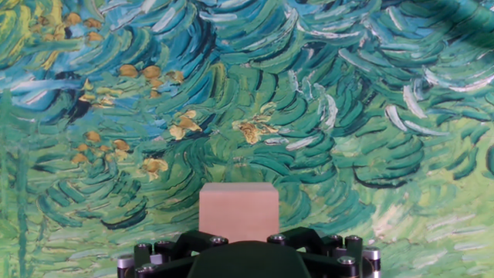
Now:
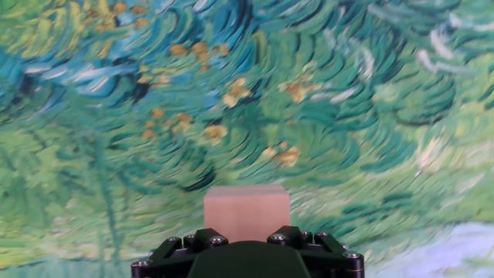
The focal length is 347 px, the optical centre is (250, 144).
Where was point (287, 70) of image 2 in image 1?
[244, 108]
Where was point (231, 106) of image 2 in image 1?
[176, 139]
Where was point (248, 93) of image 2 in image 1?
[198, 127]
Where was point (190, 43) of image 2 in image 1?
[142, 65]
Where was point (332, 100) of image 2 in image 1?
[288, 147]
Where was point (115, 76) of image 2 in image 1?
[55, 91]
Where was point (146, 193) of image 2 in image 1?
[65, 224]
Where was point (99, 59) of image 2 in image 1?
[41, 70]
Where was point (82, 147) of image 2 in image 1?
[4, 164]
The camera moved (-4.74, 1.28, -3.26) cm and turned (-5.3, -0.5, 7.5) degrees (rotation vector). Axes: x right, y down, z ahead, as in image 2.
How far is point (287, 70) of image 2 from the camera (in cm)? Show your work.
In image 1: (244, 108)
Lens distortion: small
With the camera's turn undone = (244, 108) rotated by (5.3, 0.5, -7.5) degrees = (240, 76)
Disparity in x = 240 − 287 = -47 px
Pixels from centre = 240 − 250 = -10 px
Depth = (focal length × move right − pixels from centre × move ahead) / disparity = (347 × (-4.74) − (-10) × (-3.26)) / (-47) = (-1644.78 − 32.6) / (-47) = -1677.38 / (-47) = 35.7 cm
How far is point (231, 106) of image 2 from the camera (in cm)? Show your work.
In image 1: (176, 139)
Lens distortion: small
With the camera's turn undone = (176, 139) rotated by (5.3, 0.5, -7.5) degrees = (177, 116)
Disparity in x = 177 − 231 = -54 px
Pixels from centre = 177 − 250 = -73 px
Depth = (focal length × move right − pixels from centre × move ahead) / disparity = (347 × (-4.74) − (-73) × (-3.26)) / (-54) = (-1644.78 − 237.98) / (-54) = -1882.76 / (-54) = 34.9 cm
